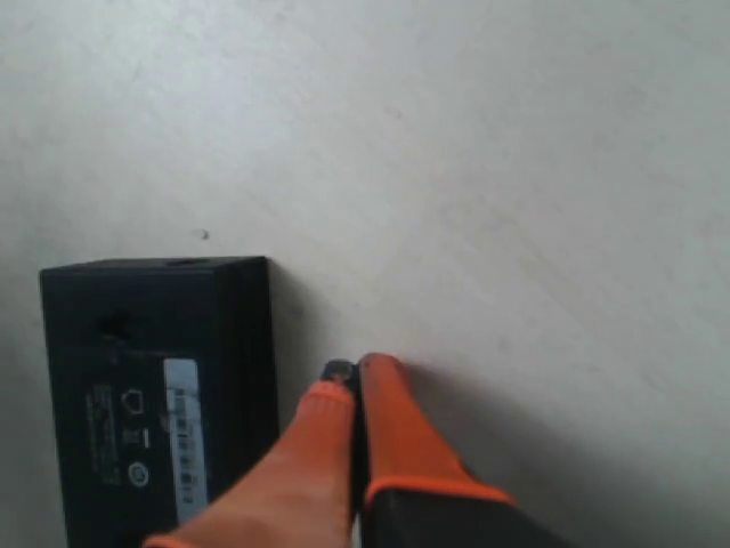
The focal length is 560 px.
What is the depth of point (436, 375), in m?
0.127
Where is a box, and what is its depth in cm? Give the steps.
Pixel: (160, 387)
Edges: (53, 408), (276, 393)
Span in pixels = sqrt((276 - 53)^2 + (408 - 393)^2) = 224 px
Physical span: about 5.3 cm
Depth = focal length * physical span / span in pixels = 560 * 5.3 / 224 = 13.2 cm
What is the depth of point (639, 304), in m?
0.111
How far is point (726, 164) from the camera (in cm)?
10.3
